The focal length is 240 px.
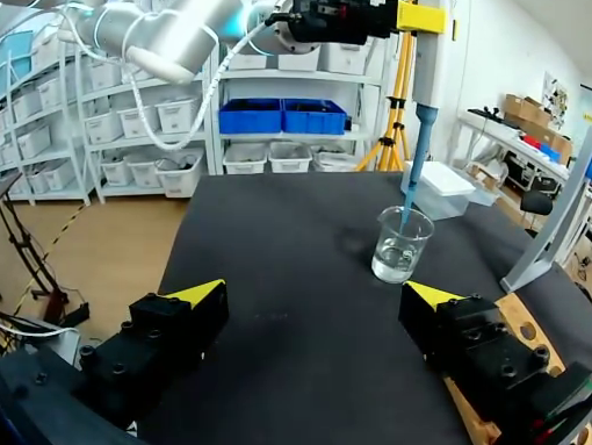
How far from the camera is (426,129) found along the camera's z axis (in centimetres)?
18.8

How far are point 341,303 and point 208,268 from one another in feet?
0.569

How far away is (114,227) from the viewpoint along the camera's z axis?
4.904ft

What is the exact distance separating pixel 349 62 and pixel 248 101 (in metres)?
0.914

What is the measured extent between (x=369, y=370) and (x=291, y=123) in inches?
59.03

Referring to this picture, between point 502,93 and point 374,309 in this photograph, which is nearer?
point 374,309

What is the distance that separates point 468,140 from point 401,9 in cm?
308.9

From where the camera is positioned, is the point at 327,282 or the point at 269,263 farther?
the point at 269,263

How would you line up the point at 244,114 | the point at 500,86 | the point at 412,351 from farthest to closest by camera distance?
the point at 500,86 > the point at 244,114 > the point at 412,351

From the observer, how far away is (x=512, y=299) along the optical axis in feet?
0.513

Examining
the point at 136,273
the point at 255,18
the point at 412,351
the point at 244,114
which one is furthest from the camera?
the point at 244,114

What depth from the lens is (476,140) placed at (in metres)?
1.986

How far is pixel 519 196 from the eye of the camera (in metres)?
2.022

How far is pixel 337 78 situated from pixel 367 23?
55.69 inches

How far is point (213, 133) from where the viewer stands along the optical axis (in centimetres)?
152.6

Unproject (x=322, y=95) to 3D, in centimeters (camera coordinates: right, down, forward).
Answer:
(21.5, -110.1, 192.9)

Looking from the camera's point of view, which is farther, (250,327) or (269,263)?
(269,263)

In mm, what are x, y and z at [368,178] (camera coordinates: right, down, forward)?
(164, -99, 533)

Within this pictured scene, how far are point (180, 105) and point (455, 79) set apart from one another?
2.648 m

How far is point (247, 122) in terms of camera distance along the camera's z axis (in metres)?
1.464

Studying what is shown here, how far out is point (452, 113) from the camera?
2.114m

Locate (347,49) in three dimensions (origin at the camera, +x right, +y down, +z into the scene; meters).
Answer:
(0.303, -1.064, 1.215)

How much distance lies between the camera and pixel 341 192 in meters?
0.480
